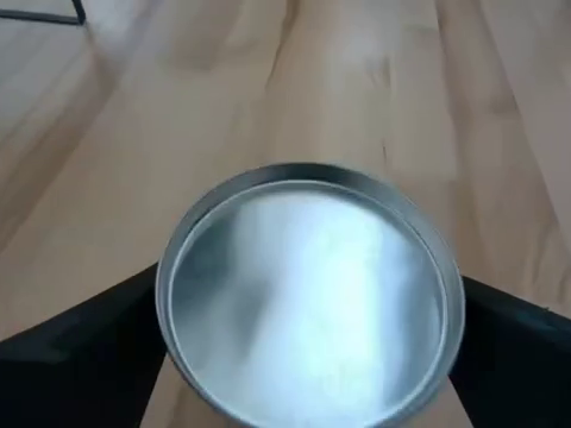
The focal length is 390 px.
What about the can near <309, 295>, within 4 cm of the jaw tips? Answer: yep
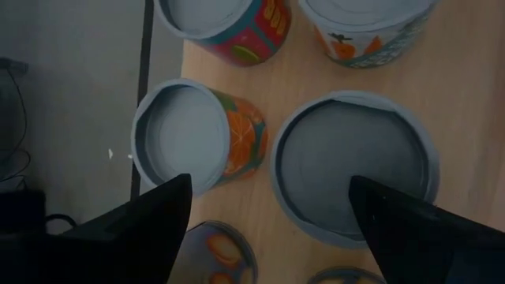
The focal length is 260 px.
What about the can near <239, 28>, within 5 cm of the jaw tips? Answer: nope
